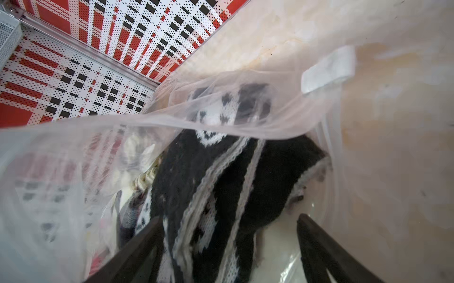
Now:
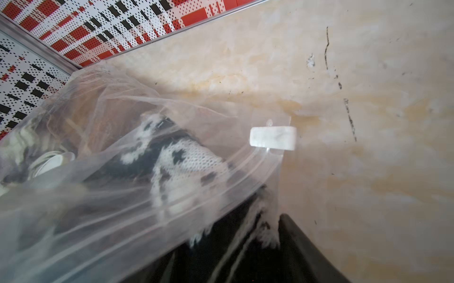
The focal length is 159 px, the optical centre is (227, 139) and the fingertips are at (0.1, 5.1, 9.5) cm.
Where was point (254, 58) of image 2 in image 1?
[309, 13]
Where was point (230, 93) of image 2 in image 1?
[283, 60]
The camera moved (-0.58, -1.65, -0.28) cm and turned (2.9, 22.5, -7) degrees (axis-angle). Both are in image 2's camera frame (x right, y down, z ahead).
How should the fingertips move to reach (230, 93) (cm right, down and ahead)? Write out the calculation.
In image 1: (283, 60)
Lens distortion: small, but non-square pixels can throw off triangulation
Estimated depth ~ 22.3 cm
Right of the camera ~ 0.3 cm
Down from the camera ~ -6.1 cm
Offset = (right, down, depth) - fingertips = (0.3, -6.1, 22.3) - (0.1, 5.1, 9.5) = (0.2, -11.2, 12.8) cm
Between the fingers? no
